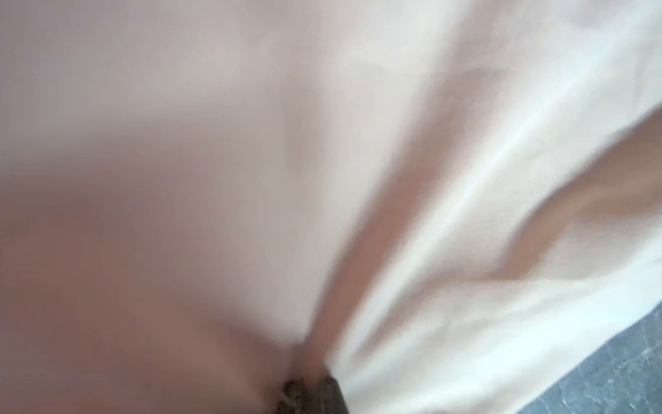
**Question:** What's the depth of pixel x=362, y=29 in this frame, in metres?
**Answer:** 0.086 metres

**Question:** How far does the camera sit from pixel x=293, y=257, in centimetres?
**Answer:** 9.8 centimetres

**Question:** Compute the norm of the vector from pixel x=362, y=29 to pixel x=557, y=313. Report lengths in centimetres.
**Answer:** 10.9 centimetres

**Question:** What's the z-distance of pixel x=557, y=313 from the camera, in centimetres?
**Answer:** 12.9 centimetres

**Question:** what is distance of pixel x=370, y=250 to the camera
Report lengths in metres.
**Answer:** 0.103 metres

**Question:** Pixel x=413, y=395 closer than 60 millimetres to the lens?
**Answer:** no

